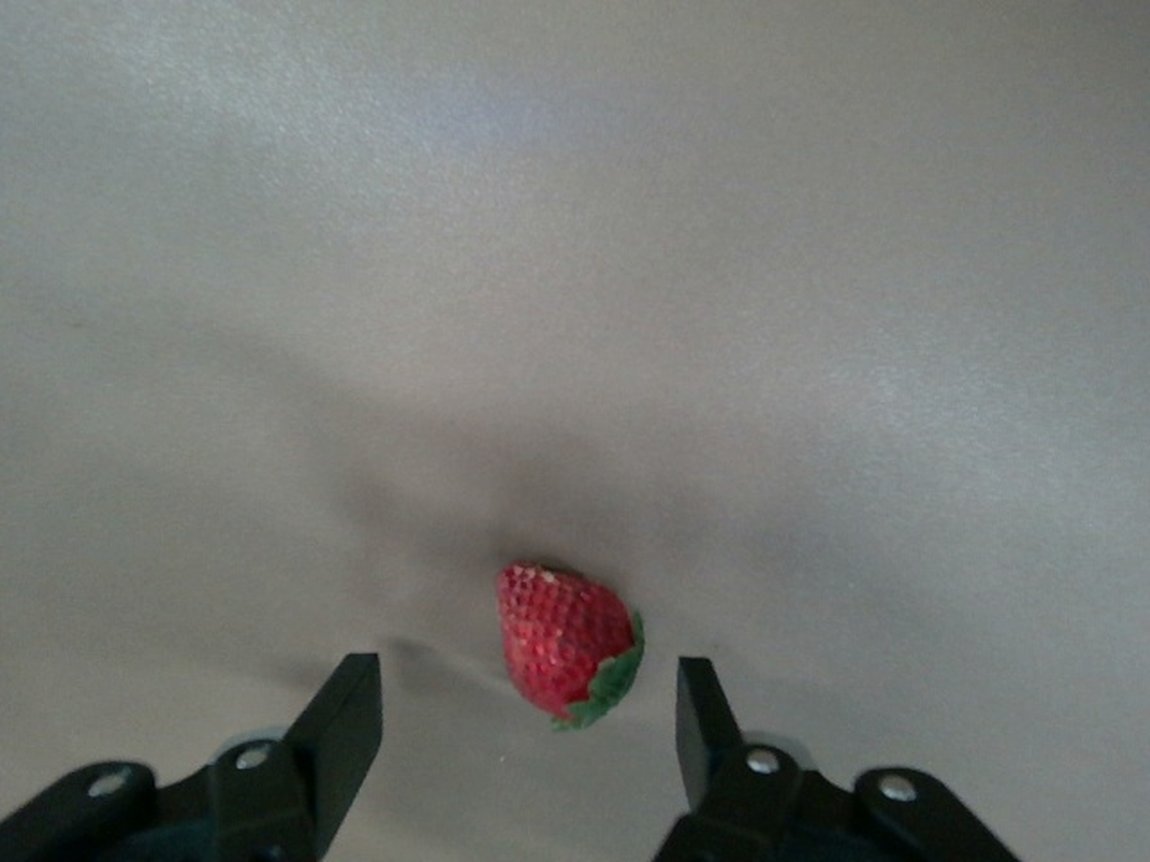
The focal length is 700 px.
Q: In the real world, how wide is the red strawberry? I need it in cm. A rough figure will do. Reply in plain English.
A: I'd put it at 3 cm.
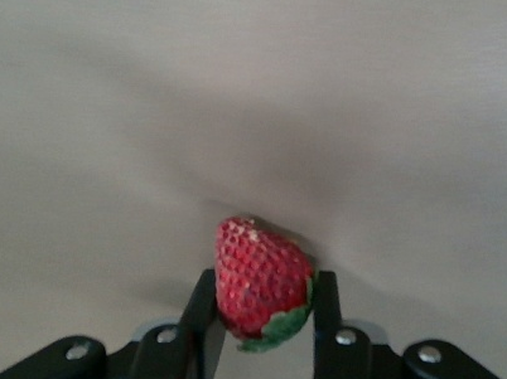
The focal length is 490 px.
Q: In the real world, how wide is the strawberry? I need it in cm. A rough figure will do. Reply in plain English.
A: I'd put it at 3 cm.
